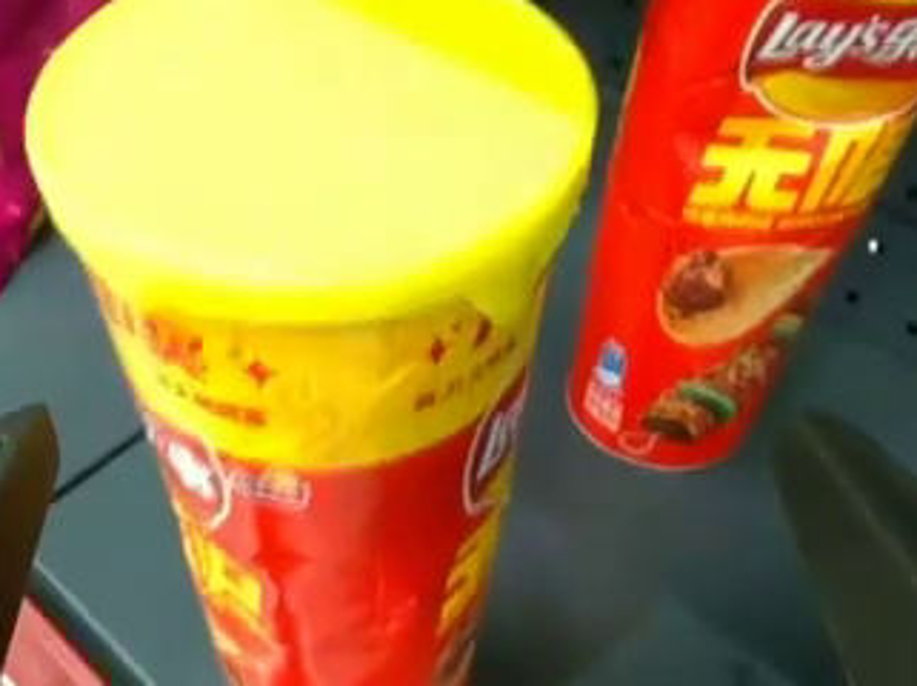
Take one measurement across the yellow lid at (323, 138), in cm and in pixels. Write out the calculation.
Physical size ≈ 6.6 cm
Edges: (27, 138), (592, 138)
Apparent size = 592 - 27 = 565 px
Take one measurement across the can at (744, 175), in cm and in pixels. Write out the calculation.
Physical size ≈ 7.0 cm
Edges: (625, 116), (855, 231)
Apparent size = √((855 - 625)² + (231 - 116)²) = 257 px
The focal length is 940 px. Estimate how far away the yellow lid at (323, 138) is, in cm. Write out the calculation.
Depth = focal length × physical size / apparent size = 940 × 6.6 / 565 = 11.0 cm
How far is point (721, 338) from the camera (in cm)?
28.0
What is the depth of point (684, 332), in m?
0.281
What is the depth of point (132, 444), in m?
0.355
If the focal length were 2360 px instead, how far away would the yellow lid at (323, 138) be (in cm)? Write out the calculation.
Depth = focal length × physical size / apparent size = 2360 × 6.6 / 565 = 27.6 cm
